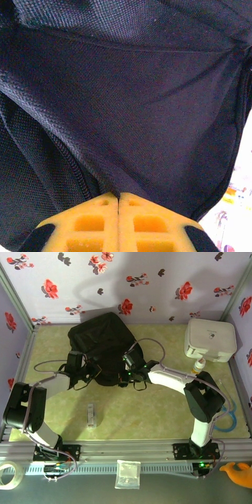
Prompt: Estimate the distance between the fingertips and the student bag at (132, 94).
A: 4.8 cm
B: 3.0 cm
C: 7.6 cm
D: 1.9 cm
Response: C

